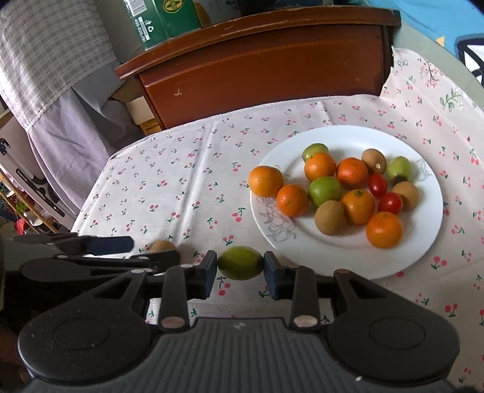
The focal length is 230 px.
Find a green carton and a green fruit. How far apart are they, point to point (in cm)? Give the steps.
Green carton: at (163, 21), depth ≈ 25.0 cm
Green fruit: at (240, 263), depth ≈ 13.5 cm
Offset across the image ≈ 34.0 cm
Depth offset = 25.0 - 13.5 = 11.5 cm
Total distance = sqrt(offset across the image^2 + depth offset^2) = sqrt(34.0^2 + 11.5^2) = 35.9 cm
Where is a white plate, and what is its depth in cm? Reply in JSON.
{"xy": [347, 133], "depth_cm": 25.5}
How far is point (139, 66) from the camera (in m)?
0.31
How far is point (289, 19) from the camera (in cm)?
23.5
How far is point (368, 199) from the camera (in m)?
0.17
